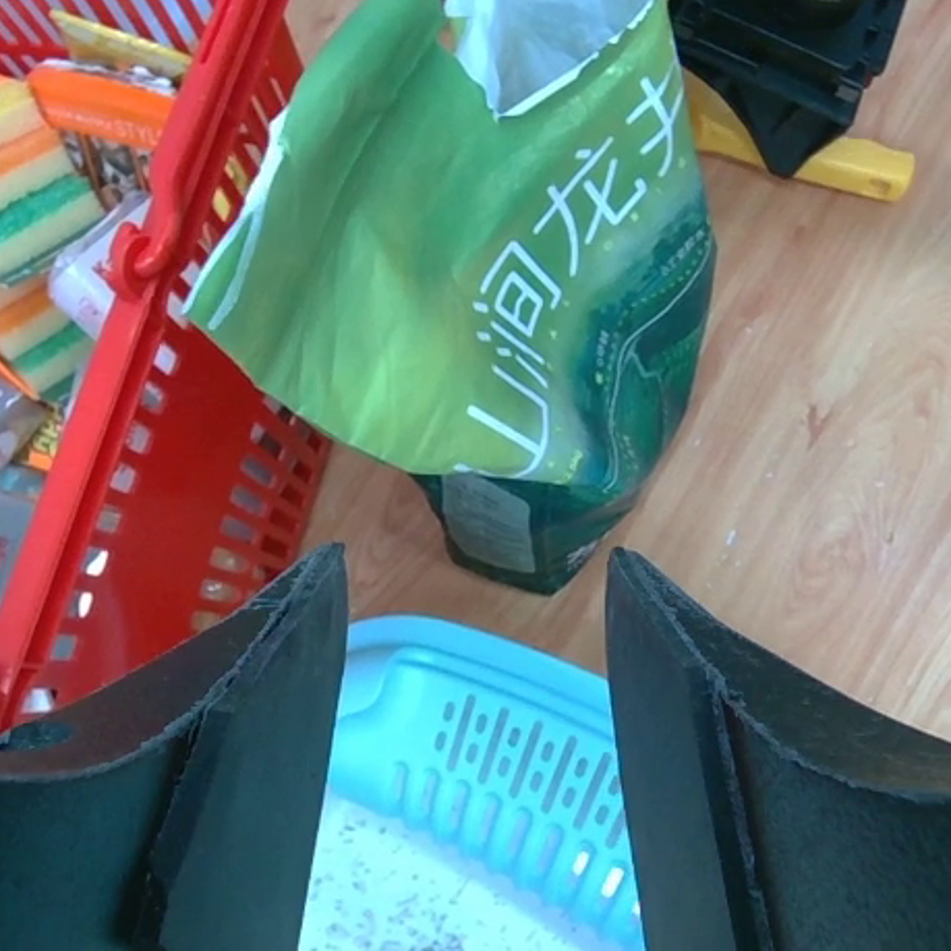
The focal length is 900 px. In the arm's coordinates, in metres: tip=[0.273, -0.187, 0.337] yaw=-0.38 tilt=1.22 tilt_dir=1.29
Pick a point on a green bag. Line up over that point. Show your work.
Green bag: pixel (450, 293)
Where the gripper would land: (645, 693)
Gap right in the image ≈ -0.039 m
Gap up in the image ≈ 0.115 m
Image right, in the arm's axes = (cos(yaw), sin(yaw)) = (cos(-0.38), sin(-0.38)) = (0.929, -0.371)
Image up, in the arm's axes = (-sin(yaw), cos(yaw)) = (0.371, 0.929)
Move = gap right × image right + gap up × image up = -0.039 × (0.929, -0.371) + 0.115 × (0.371, 0.929) = (0.006, 0.121) m
Goal = tip + move = (0.273, -0.187) + (0.006, 0.121) = (0.279, -0.066) m
Distance to move = √(0.006² + 0.121²) = 0.121 m
Lined up before the move (within 0.02 m)? 0.121 ≥ 0.02, so no
